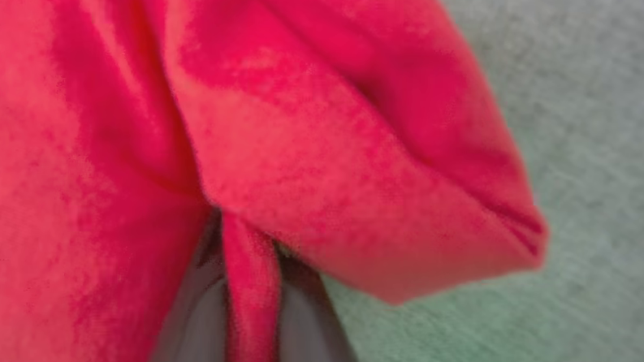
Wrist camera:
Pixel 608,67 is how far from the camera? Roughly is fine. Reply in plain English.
88 mm or so.
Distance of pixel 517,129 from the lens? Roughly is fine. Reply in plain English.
Somewhere near 90 mm.
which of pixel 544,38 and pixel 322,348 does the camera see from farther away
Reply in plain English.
My answer is pixel 544,38.
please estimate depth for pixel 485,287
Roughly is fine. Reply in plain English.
Maybe 95 mm.
